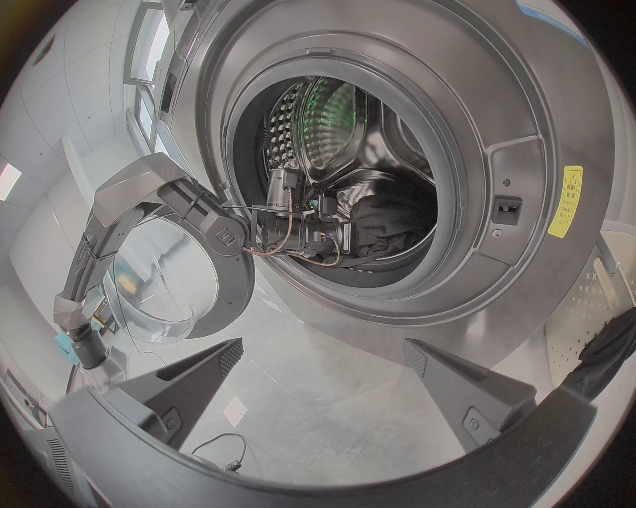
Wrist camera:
From the camera's viewpoint, the closer of point (395, 264) and point (341, 320) is point (395, 264).
From the camera's viewpoint, the closer of point (313, 370) and point (401, 168) is point (401, 168).
From the camera's viewpoint, the closer of point (203, 296) and point (367, 296) is point (367, 296).
Point (357, 137) is at a depth of 35.7 centimeters.
